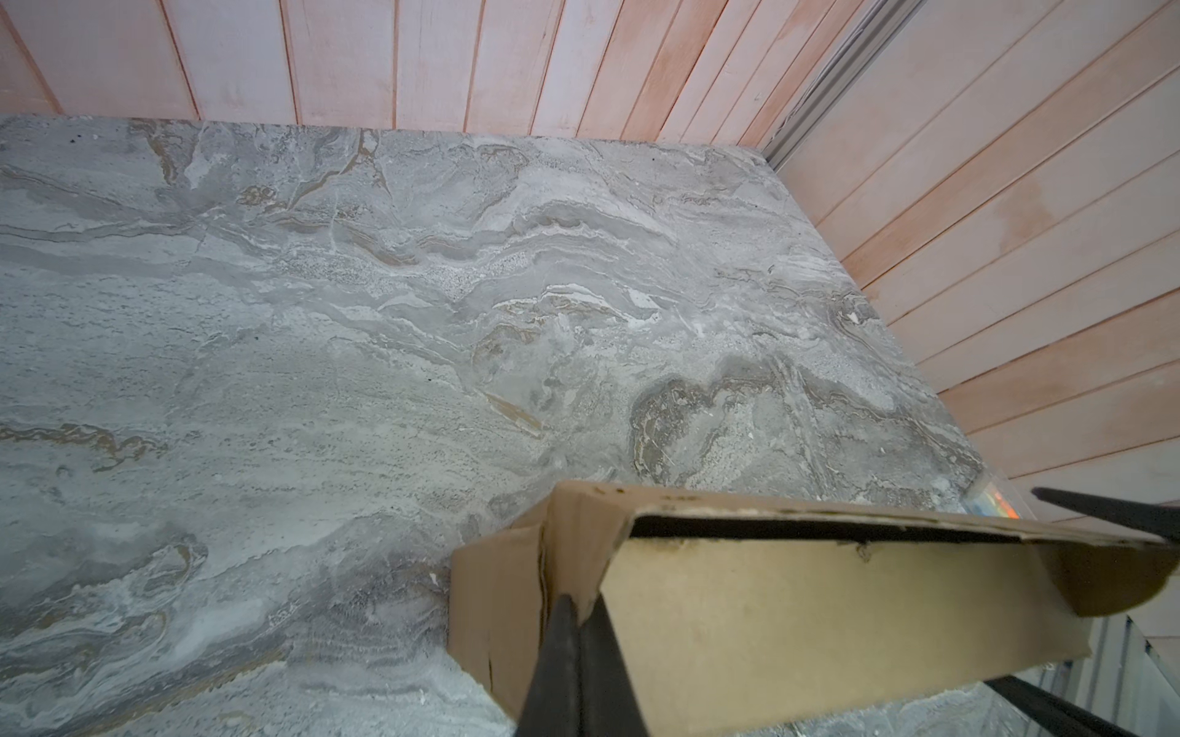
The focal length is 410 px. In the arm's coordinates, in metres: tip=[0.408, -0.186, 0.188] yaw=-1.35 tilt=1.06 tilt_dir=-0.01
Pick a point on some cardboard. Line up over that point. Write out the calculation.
Cardboard: pixel (788, 610)
Where the gripper would land: (457, 641)
Gap right in the image ≈ 0.079 m
Gap up in the image ≈ 0.004 m
Image right, in the arm's axes = (cos(yaw), sin(yaw)) = (cos(-1.35), sin(-1.35)) = (0.219, -0.976)
Image up, in the arm's axes = (-sin(yaw), cos(yaw)) = (0.976, 0.219)
Move = gap right × image right + gap up × image up = 0.079 × (0.219, -0.976) + 0.004 × (0.976, 0.219) = (0.021, -0.076) m
Target = tip + move = (0.408, -0.186) + (0.021, -0.076) = (0.429, -0.262) m
Length of the move = √(0.021² + (-0.076)²) = 0.079 m
Lined up before moving (within 0.02 m)? 0.079 ≥ 0.02, so no
